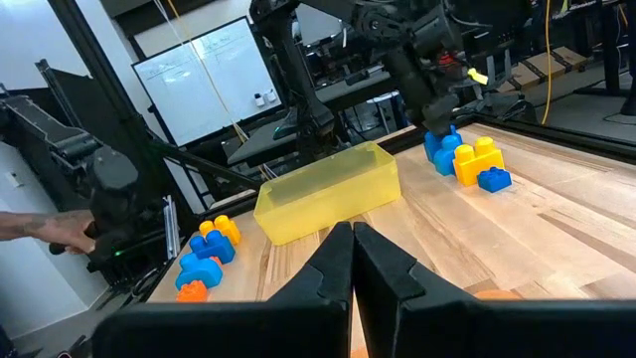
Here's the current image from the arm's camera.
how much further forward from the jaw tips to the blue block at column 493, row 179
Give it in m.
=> 0.329m.
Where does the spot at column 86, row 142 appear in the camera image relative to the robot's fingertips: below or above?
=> Above.
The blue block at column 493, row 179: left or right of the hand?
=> Right.
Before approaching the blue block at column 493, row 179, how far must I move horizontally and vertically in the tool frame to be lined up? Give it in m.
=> 0.227m right and 0.102m down.
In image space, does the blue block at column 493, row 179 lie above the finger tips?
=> Yes.
